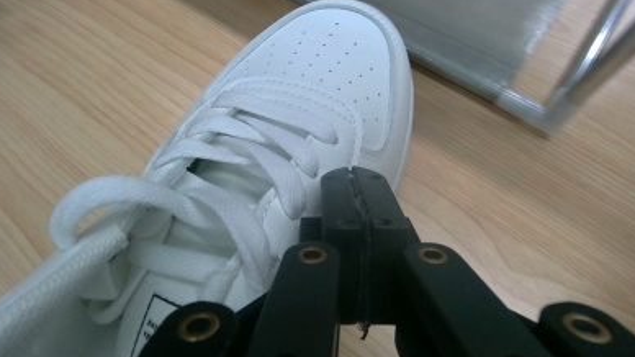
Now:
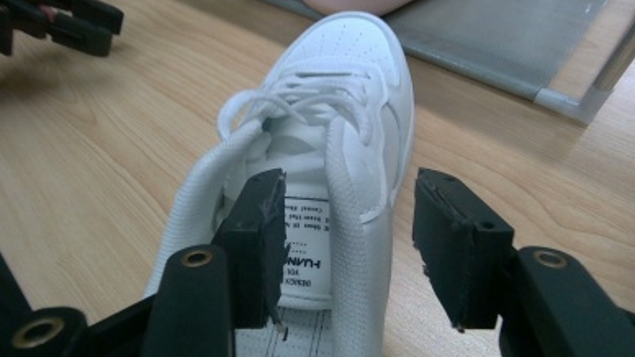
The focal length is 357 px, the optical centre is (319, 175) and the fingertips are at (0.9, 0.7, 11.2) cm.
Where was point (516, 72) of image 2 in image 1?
[477, 63]
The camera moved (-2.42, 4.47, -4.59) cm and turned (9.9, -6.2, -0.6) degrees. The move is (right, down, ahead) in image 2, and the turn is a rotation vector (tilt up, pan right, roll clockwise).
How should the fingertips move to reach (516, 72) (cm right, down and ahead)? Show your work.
Same point in image 1: (477, 63)
Lens distortion: small
Corrected for the turn = (477, 63) rotated by (-9.9, 6.2, 0.6) degrees = (519, 126)
Parallax in y = 126 − 72 = 54 px
Pixels from centre = 126 − 175 = -49 px
Depth = (focal length × move down − pixels from centre × move ahead) / parallax = (357 × 4.47 − (-49) × (-4.59)) / 54 = (1595.79 − 224.91) / 54 = 1370.88 / 54 = 25.4 cm
Right of the camera = (x − centre x) × depth / focal length = (516 − 319) × 25.4 / 357 = 14.0 cm
Down from the camera = (y − centre y) × depth / focal length = (72 − 175) × 25.4 / 357 = -7.3 cm
Offset = (right, down, depth) − fingertips = (14.0, -7.3, 25.4) − (0.9, 0.7, 11.2) = (13.1, -8.0, 14.2) cm
Between the fingers? no
